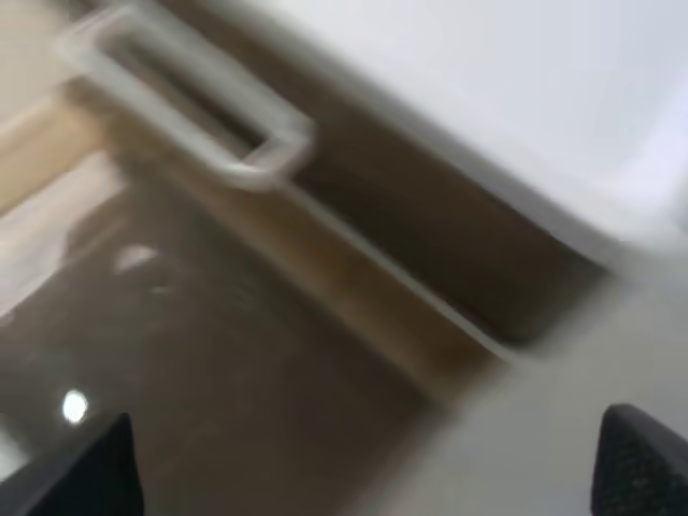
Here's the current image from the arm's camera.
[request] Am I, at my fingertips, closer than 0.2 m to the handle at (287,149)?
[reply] No.
